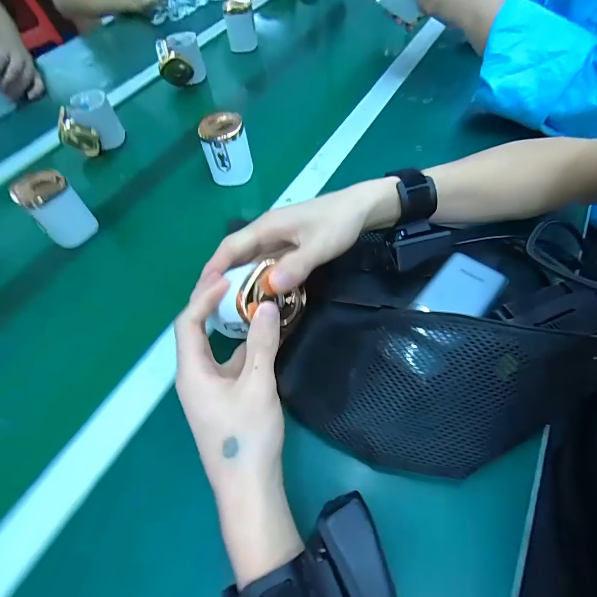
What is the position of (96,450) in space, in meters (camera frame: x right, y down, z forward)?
(-0.180, 0.135, 0.304)

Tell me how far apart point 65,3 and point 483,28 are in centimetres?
101.9

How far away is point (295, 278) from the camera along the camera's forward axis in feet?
0.83

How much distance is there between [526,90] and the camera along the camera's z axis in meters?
0.41

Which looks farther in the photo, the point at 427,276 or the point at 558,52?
the point at 558,52

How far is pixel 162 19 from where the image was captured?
2.645 feet

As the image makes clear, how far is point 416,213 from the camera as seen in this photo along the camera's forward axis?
317mm

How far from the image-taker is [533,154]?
321 millimetres

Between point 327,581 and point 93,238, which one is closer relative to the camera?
point 327,581

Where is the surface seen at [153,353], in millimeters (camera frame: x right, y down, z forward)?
(-148, 56, 349)

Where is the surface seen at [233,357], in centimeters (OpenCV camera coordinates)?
(-5.3, 4.8, 28.0)

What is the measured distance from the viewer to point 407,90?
0.55m

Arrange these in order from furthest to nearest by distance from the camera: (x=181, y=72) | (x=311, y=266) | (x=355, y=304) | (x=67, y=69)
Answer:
(x=67, y=69)
(x=181, y=72)
(x=355, y=304)
(x=311, y=266)

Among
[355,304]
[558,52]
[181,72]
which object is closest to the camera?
[355,304]

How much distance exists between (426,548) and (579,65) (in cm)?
51.4

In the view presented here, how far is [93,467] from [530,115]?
0.61 metres

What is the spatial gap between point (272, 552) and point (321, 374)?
0.14 meters

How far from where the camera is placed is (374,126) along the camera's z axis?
51.3cm

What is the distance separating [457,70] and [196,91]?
467 millimetres

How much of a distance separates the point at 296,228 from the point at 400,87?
437 mm

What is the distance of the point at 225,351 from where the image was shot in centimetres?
29.7

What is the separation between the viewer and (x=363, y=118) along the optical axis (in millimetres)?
536

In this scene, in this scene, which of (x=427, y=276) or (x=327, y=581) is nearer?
(x=327, y=581)
